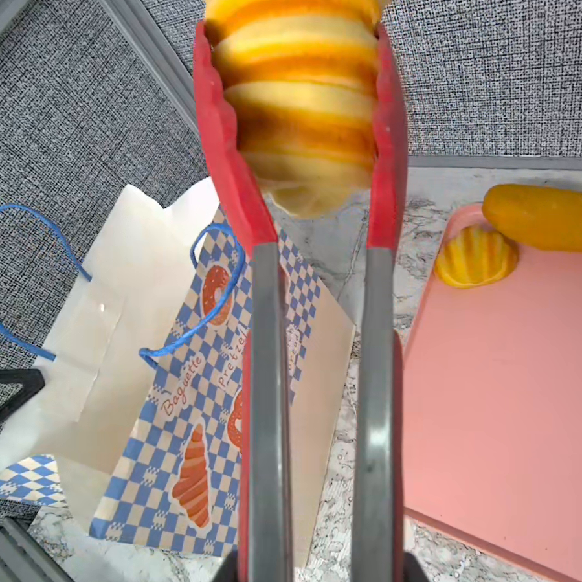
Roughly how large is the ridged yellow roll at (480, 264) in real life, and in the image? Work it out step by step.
Real span ≈ 7.3 cm
Edges: (449, 241), (501, 279)
Span in the image = √((501 - 449)² + (279 - 241)²) = 64 px
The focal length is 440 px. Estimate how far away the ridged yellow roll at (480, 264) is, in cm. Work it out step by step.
Distance = focal length × real span / span in the image = 440 × 7.3 / 64 = 50.2 cm
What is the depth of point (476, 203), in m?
0.585
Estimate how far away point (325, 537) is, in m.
0.480
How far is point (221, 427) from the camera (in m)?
0.358
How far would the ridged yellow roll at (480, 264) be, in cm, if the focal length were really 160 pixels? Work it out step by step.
Distance = focal length × real span / span in the image = 160 × 7.3 / 64 = 18.2 cm
